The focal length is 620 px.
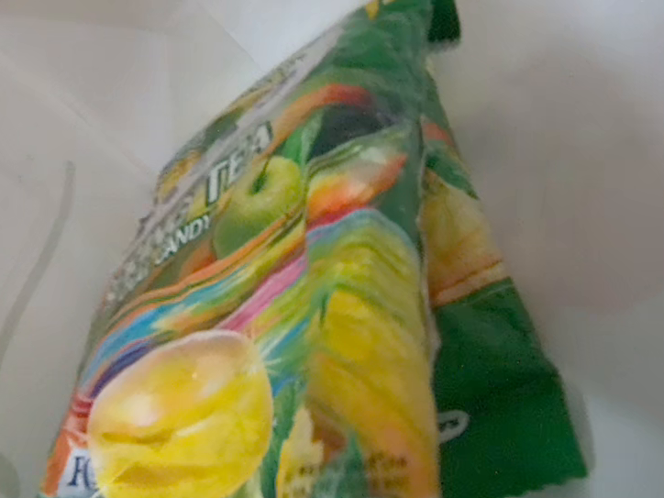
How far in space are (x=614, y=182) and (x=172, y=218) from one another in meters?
0.119

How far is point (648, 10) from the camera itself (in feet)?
0.577

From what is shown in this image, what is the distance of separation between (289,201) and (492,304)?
0.184 feet

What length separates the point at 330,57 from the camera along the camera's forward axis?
0.532ft

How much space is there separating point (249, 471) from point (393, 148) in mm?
67

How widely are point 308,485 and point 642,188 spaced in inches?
5.02

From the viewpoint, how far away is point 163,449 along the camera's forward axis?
118 mm

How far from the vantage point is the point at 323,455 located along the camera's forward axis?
8.5cm

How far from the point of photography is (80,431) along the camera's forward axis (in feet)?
0.430

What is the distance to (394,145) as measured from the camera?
0.434ft

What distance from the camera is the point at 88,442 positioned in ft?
0.419

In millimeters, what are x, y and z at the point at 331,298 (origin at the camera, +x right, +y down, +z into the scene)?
(-1, 8, 102)

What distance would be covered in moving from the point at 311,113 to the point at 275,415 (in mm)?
72

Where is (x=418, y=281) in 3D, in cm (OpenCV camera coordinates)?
(1.4, 0.5, 10.9)

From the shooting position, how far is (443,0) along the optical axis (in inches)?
7.45

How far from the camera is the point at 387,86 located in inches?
5.85

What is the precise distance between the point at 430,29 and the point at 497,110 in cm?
3.1

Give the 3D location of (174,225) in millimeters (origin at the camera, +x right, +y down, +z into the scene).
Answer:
(-44, -6, 165)
